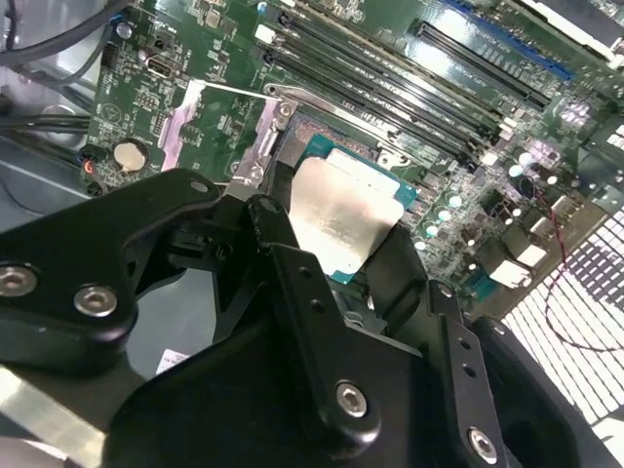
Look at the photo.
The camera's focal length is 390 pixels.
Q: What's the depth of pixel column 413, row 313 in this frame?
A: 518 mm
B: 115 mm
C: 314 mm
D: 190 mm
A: B: 115 mm
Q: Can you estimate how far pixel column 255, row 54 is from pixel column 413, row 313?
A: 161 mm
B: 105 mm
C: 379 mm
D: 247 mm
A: A: 161 mm
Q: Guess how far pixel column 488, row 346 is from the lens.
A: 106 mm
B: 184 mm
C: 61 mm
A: A: 106 mm
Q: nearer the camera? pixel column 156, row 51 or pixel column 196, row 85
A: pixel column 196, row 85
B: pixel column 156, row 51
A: A: pixel column 196, row 85
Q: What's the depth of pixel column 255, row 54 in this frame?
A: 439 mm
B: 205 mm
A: B: 205 mm
